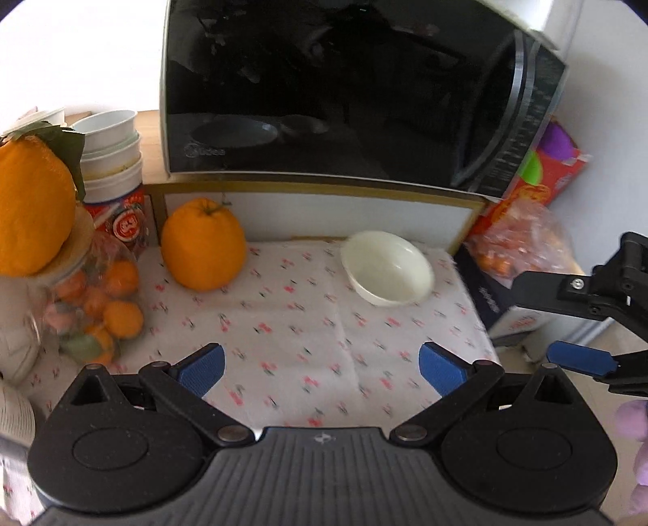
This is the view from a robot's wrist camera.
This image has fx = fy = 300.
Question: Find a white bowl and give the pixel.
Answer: 386,268

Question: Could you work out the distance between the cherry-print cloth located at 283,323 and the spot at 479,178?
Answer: 30.5cm

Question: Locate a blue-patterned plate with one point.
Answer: Blue-patterned plate not found

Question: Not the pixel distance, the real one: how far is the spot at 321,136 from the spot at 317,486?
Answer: 28.7cm

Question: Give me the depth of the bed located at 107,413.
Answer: Not in view

